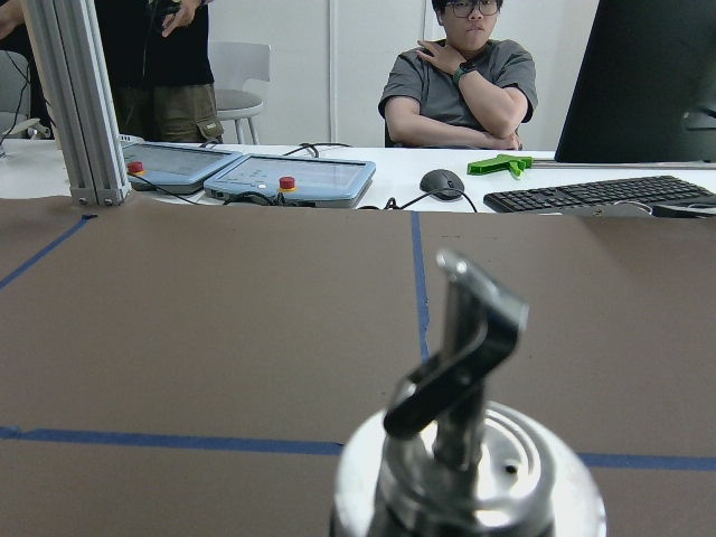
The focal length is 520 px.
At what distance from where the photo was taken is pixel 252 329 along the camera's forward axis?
0.43 meters

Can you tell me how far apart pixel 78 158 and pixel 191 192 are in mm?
372

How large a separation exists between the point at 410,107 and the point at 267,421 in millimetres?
1315

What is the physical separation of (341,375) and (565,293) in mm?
244

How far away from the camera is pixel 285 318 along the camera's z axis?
447mm

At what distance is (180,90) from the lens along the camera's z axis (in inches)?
61.02

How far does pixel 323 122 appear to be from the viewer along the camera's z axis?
8.192 feet

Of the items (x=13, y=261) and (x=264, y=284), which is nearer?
(x=264, y=284)

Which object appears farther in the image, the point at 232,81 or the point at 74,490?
the point at 232,81

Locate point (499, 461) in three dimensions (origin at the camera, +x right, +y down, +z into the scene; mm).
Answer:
(26, 37, 98)

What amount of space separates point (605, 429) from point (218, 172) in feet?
2.89

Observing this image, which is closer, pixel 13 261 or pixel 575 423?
pixel 575 423

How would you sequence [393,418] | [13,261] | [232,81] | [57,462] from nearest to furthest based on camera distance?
[393,418], [57,462], [13,261], [232,81]

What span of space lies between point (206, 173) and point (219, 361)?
0.71 m

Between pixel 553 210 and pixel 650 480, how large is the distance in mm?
648

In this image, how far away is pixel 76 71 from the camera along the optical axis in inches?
22.78

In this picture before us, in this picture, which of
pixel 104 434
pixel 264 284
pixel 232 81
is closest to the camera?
pixel 104 434

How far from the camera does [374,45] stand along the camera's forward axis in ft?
7.66

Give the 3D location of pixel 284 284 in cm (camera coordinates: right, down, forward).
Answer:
(-7.2, 1.7, 50.0)

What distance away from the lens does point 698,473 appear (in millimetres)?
307

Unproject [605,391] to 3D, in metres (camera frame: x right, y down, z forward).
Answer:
(0.177, 0.089, 0.372)

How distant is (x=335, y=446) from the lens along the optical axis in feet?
1.06

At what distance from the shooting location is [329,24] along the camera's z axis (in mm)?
2298
